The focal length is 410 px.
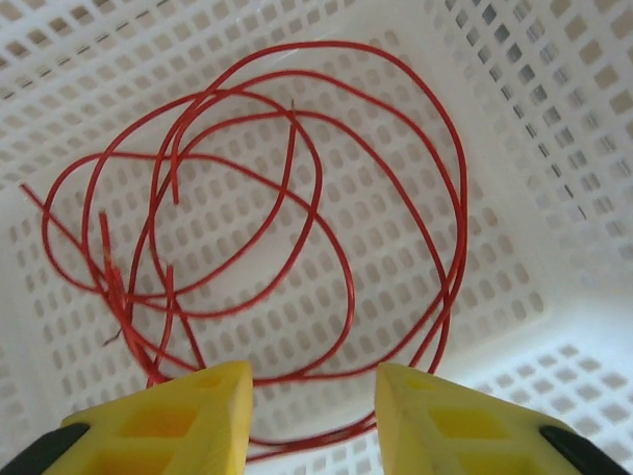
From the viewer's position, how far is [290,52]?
8.77 inches

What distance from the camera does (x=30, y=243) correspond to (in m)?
0.23

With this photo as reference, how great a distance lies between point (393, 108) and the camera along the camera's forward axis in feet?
0.70

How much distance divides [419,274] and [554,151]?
82mm

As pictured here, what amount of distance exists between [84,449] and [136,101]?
19.7cm

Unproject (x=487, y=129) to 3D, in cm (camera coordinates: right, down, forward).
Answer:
(8.5, -5.4, 20.4)

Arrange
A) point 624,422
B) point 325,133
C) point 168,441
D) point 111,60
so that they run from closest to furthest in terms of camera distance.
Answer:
1. point 168,441
2. point 624,422
3. point 111,60
4. point 325,133

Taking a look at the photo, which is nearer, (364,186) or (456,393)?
(456,393)

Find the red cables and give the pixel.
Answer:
(318,163)

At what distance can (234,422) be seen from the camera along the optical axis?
0.08 metres

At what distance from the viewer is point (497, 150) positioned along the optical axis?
0.20m

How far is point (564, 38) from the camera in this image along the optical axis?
15.0 cm

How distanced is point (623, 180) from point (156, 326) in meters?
0.22

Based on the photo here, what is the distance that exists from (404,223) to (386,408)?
0.456 ft

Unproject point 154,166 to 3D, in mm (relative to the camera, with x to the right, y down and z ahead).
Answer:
(-89, -39, 223)

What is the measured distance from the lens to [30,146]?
0.21 m

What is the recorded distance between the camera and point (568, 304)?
0.20 m

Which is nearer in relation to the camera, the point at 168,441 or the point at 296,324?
the point at 168,441
